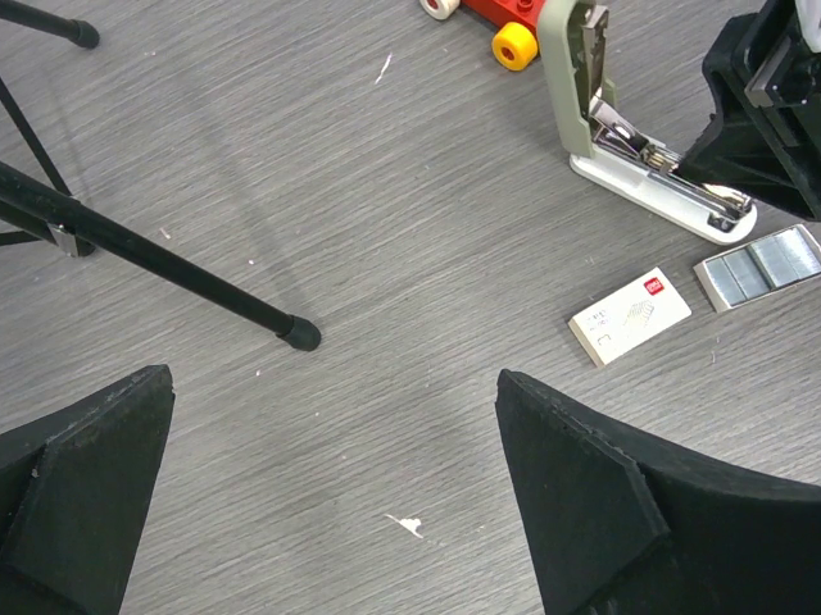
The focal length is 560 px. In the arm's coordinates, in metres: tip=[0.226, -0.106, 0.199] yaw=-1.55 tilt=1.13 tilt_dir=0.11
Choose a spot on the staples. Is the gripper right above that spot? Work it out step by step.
Staples: at (765, 264)
Going straight down, the gripper lands at: (392, 416)
Offset right in the image ≈ 0.206 m
Offset up in the image ≈ 0.079 m
Image right, in the arm's axes = (cos(yaw), sin(yaw)) = (cos(-1.55), sin(-1.55)) = (0.021, -1.000)
Image up, in the arm's axes = (-sin(yaw), cos(yaw)) = (1.000, 0.021)
Move = offset right × image right + offset up × image up = 0.206 × (0.021, -1.000) + 0.079 × (1.000, 0.021) = (0.083, -0.204) m
Target = tip + move = (0.226, -0.106) + (0.083, -0.204) = (0.309, -0.310) m
Distance to move = √(0.083² + (-0.204)²) = 0.220 m
Lined up (within 0.02 m)? 0.220 ≥ 0.02, so no
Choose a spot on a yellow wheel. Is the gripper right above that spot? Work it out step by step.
Yellow wheel: at (513, 46)
Going straight down, the gripper lands at: (392, 416)
Offset right in the image ≈ 0.082 m
Offset up in the image ≈ 0.221 m
Image right, in the arm's axes = (cos(yaw), sin(yaw)) = (cos(-1.55), sin(-1.55)) = (0.021, -1.000)
Image up, in the arm's axes = (-sin(yaw), cos(yaw)) = (1.000, 0.021)
Move = offset right × image right + offset up × image up = 0.082 × (0.021, -1.000) + 0.221 × (1.000, 0.021) = (0.223, -0.077) m
Target = tip + move = (0.226, -0.106) + (0.223, -0.077) = (0.449, -0.183) m
Distance to move = √(0.223² + (-0.077)²) = 0.236 m
Lined up (within 0.02 m)? 0.236 ≥ 0.02, so no
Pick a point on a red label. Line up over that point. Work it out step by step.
Red label: at (653, 287)
Going straight down, the gripper lands at: (392, 416)
Offset right in the image ≈ 0.145 m
Offset up in the image ≈ 0.067 m
Image right, in the arm's axes = (cos(yaw), sin(yaw)) = (cos(-1.55), sin(-1.55)) = (0.021, -1.000)
Image up, in the arm's axes = (-sin(yaw), cos(yaw)) = (1.000, 0.021)
Move = offset right × image right + offset up × image up = 0.145 × (0.021, -1.000) + 0.067 × (1.000, 0.021) = (0.070, -0.144) m
Target = tip + move = (0.226, -0.106) + (0.070, -0.144) = (0.296, -0.250) m
Distance to move = √(0.070² + (-0.144)²) = 0.160 m
Lined up before the move (within 0.02 m)? 0.160 ≥ 0.02, so no
